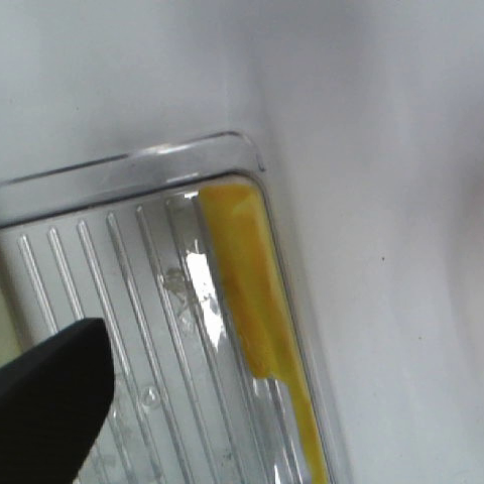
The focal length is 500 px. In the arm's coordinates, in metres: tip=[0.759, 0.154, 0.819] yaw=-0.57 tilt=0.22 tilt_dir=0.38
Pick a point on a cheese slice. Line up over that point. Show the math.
Cheese slice: pixel (258, 304)
Where the gripper would land: (280, 257)
Gap right in the picture: about -0.010 m
Gap up in the picture: about -0.016 m
Picture right, in the arm's axes = (cos(yaw), sin(yaw)) = (cos(-0.57), sin(-0.57)) = (0.842, -0.540)
Picture up, in the arm's axes = (-sin(yaw), cos(yaw)) = (0.540, 0.842)
Move = gap right * picture right + gap up * picture up = -0.010 * (0.842, -0.540) + (-0.016) * (0.540, 0.842) = (-0.017, -0.008) m
Target = tip + move = (0.759, 0.154) + (-0.017, -0.008) = (0.742, 0.146) m
Distance to move = sqrt((-0.017)^2 + (-0.008)^2) = 0.019 m
Lined up before moving (within 0.02 m)? 0.019 < 0.02, so yes
